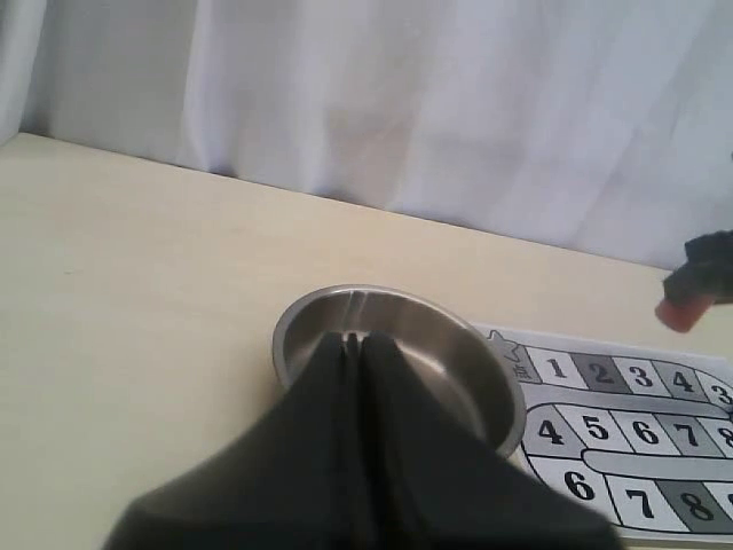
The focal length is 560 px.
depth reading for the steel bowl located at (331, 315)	44.1 cm
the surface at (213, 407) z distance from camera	36.8 cm
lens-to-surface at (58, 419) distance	33.1 cm
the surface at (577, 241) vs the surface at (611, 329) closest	the surface at (611, 329)
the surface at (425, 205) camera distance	70.7 cm
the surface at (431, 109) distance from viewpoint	63.7 cm
